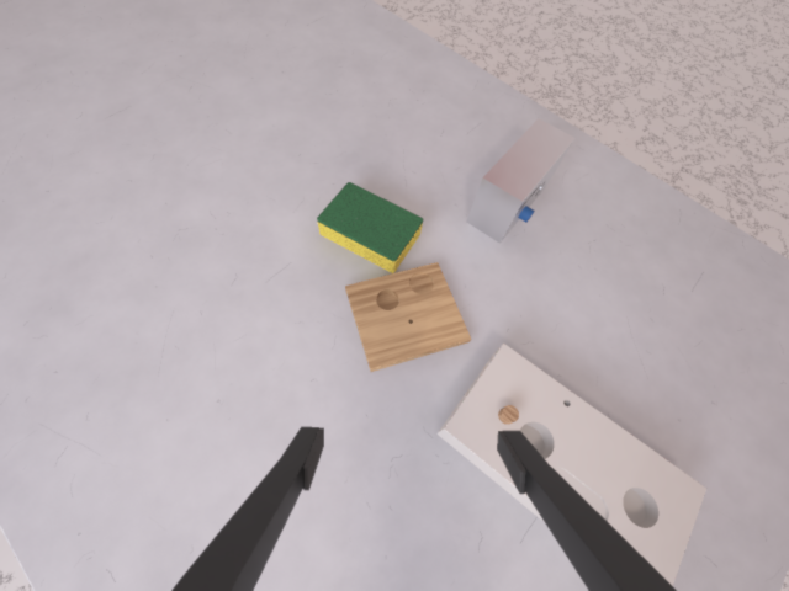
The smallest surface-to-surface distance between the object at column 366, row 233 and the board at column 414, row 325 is 0.5 centimetres.
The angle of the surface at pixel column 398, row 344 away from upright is 90°.
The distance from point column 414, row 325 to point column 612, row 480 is 22.9 centimetres.
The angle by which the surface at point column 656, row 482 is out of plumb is 90°.
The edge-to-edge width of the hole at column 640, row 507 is 3.1 centimetres.
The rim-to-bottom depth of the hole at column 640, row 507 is 1.7 centimetres.
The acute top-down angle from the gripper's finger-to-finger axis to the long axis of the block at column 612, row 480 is 38°.
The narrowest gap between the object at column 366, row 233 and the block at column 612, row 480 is 14.7 centimetres.
